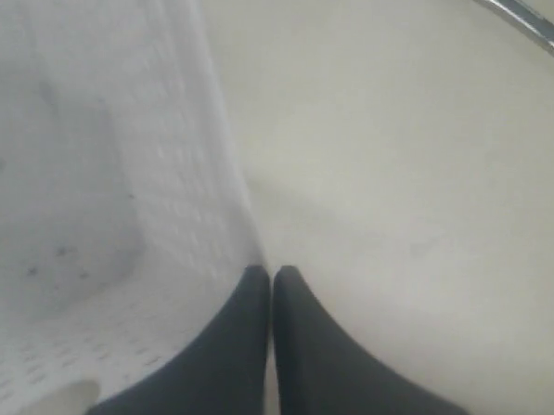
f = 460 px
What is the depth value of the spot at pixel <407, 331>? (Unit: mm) 244 mm
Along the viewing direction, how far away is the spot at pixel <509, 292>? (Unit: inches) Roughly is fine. 10 in
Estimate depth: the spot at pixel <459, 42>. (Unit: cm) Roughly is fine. 22 cm
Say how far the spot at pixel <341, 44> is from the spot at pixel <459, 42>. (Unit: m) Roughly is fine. 0.06 m
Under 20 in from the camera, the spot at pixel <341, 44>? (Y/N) Y
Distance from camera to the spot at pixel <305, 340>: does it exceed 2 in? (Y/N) Y
